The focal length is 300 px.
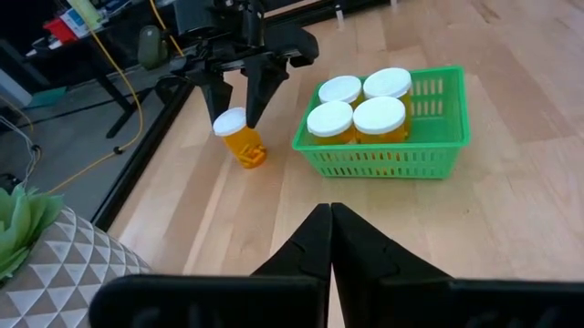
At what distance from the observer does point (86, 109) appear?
3.254 metres

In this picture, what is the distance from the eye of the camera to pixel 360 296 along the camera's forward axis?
0.067 m

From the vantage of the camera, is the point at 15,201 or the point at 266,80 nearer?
the point at 15,201

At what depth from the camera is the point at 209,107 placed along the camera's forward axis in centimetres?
35.7

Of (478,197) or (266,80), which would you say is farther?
(266,80)

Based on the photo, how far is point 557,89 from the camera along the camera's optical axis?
30.2 cm

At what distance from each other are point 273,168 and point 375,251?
0.297 m

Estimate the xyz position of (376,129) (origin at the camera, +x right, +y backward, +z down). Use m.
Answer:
(0.070, -0.252, -0.032)

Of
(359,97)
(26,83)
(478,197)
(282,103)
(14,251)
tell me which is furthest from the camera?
(26,83)

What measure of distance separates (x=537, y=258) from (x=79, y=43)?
2525 mm

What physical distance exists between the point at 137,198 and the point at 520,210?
0.434 meters

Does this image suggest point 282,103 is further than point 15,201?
Yes

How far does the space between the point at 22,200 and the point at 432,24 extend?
1.809 feet

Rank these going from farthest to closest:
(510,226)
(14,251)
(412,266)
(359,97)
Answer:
(359,97) > (510,226) > (14,251) > (412,266)

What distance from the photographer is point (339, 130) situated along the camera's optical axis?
268 mm

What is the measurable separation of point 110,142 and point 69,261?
2692mm

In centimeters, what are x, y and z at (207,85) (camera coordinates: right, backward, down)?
(-10.6, -35.9, -10.0)

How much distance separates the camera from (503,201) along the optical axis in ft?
0.791

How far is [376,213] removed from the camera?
27.1cm

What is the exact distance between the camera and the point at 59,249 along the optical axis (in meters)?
0.198

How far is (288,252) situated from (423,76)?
0.296m

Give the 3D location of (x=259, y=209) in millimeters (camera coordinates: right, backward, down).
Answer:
(-38, -322, 46)

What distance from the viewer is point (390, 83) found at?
0.285 metres
